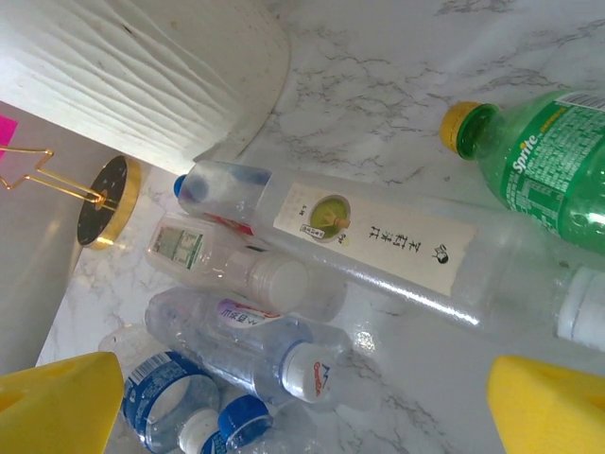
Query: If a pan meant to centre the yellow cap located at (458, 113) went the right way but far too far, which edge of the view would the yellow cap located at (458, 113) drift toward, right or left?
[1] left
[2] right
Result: [1] left
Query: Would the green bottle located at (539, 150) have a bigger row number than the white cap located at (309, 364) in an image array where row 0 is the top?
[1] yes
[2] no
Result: [2] no
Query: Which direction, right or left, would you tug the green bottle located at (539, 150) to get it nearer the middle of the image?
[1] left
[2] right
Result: [1] left
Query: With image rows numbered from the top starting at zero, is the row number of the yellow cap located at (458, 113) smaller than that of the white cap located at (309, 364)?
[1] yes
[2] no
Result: [1] yes
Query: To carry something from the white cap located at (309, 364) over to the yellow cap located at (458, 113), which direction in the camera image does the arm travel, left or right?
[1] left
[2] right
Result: [2] right
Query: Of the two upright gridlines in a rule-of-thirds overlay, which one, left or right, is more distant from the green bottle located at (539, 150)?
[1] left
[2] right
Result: [1] left
